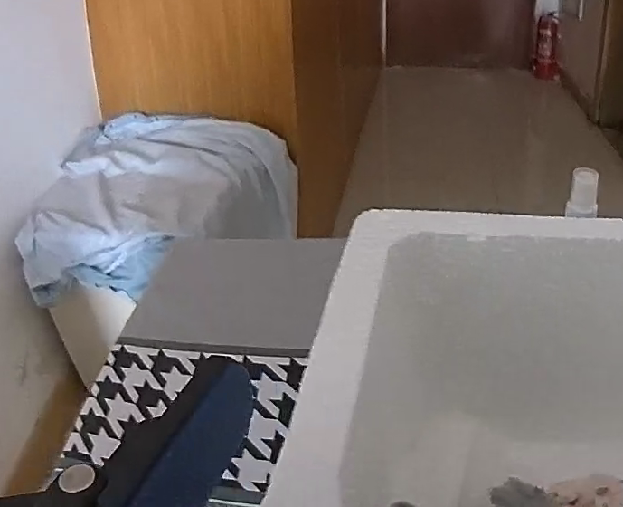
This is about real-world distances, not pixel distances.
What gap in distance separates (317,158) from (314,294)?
1250mm

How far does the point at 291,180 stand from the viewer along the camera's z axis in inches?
55.62

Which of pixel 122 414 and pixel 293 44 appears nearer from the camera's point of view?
pixel 122 414

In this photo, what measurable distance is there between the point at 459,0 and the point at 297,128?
101.88 inches

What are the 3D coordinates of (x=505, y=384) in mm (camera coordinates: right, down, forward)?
(94, 67, 261)

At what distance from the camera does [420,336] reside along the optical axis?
250mm

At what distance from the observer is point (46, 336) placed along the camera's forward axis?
1276 millimetres

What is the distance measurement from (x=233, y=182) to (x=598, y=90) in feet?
7.166

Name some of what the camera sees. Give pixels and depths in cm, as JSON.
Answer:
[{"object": "white foam box", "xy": [383, 310], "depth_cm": 20.0}]

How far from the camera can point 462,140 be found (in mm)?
2576

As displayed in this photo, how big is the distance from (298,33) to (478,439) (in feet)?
4.118

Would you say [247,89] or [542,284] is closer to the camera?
[542,284]

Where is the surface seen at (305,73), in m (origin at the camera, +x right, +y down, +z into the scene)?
(-0.031, -0.474, 1.448)

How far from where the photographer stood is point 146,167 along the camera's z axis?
1.279 meters

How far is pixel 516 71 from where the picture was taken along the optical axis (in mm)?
3520

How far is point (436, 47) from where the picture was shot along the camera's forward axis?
11.736 feet

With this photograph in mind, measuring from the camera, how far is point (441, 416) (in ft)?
0.916
